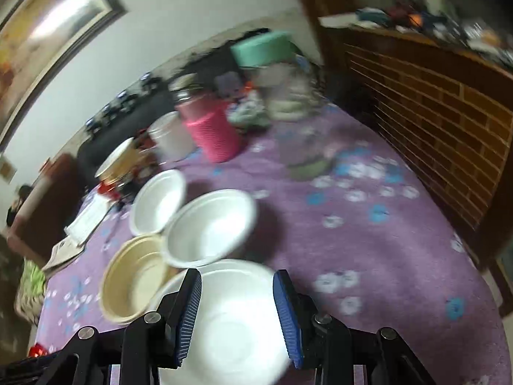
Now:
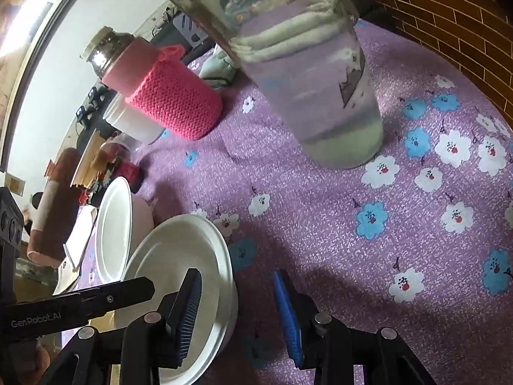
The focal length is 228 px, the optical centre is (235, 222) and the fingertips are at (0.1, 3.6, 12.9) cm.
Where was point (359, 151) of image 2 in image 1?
[312, 173]
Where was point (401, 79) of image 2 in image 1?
[340, 141]
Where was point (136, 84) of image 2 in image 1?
[200, 117]
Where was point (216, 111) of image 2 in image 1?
[237, 147]
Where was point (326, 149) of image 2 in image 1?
[297, 170]
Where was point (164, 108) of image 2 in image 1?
[211, 137]
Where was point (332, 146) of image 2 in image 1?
[301, 170]
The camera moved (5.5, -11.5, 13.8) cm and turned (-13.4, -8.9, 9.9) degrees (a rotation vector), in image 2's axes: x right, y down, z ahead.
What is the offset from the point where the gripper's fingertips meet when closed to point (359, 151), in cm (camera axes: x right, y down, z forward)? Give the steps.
Same point in image 1: (312, 173)
Lens distortion: large, but it has little effect on this depth
Corrected for the turn = (312, 173) rotated by (13.4, 8.9, -9.9) degrees = (347, 89)
Parallax in y = 89 − 151 = -62 px
Pixels from centre = 89 − 222 = -133 px
Depth = (focal length × move down − pixels from centre × move ahead) ÷ parallax = (228 × (-11.5) − (-133) × 13.8) ÷ (-62) = (-2622 − (-1835.4)) ÷ (-62) = -786.6 ÷ (-62) = 12.7 cm
Right of the camera ≈ 8.0 cm
Down from the camera ≈ -4.5 cm
From the fingertips = (right, down, depth) − fingertips = (8.0, -4.5, 12.7) − (0.1, 3.6, 12.9) = (7.9, -8.1, -0.2) cm
Between the fingers? no
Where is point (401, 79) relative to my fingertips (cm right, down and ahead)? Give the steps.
Same point in image 1: (340, 141)
Lens distortion: too large to triangulate
Depth ≈ 11.0 cm
Right of the camera ≈ 12.4 cm
Down from the camera ≈ -10.7 cm
From the fingertips = (right, down, depth) − fingertips = (12.4, -10.7, 11.0) − (0.1, 3.6, 12.9) = (12.3, -14.3, -1.9) cm
Between the fingers? no
